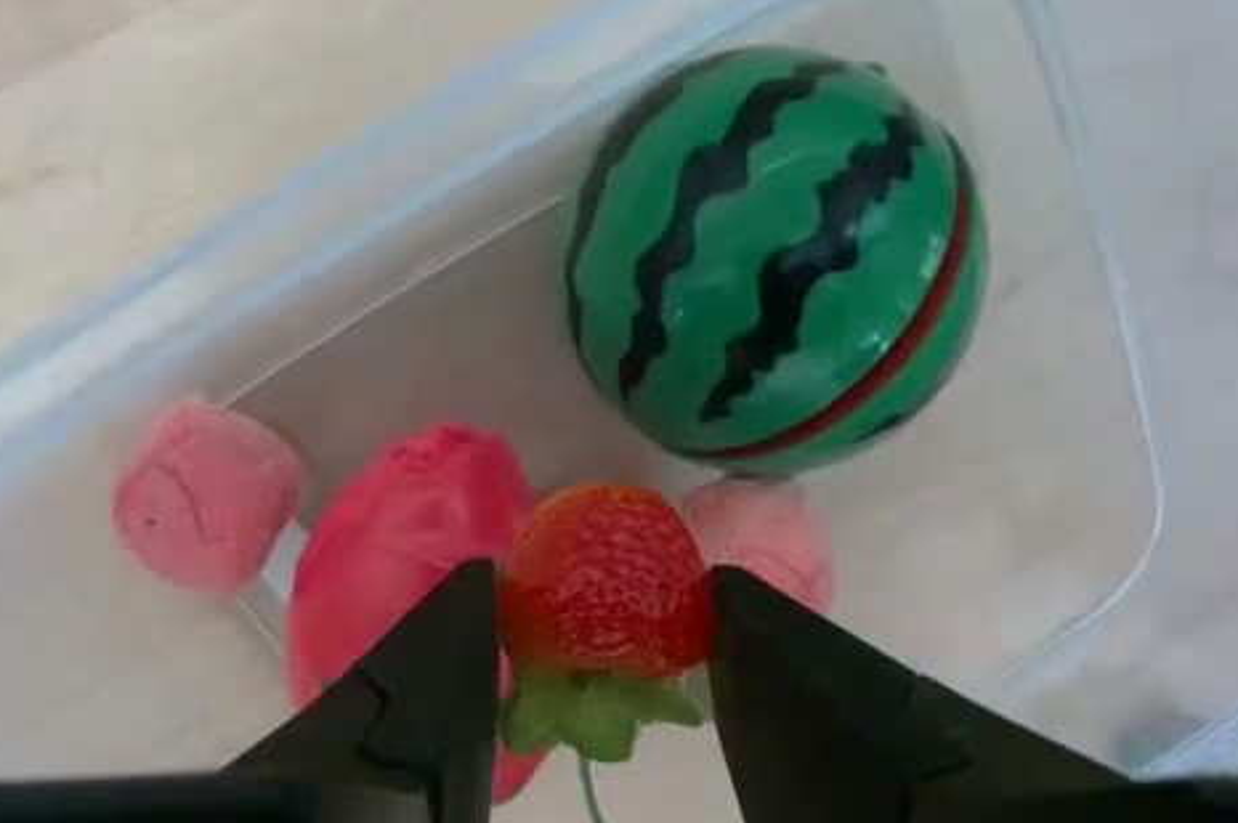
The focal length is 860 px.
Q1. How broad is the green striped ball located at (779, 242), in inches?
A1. approx. 2.2in

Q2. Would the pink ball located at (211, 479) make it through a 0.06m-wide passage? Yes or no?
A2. yes

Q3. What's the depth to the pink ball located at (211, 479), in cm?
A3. approx. 13.4cm

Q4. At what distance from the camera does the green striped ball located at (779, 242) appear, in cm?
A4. approx. 10.4cm

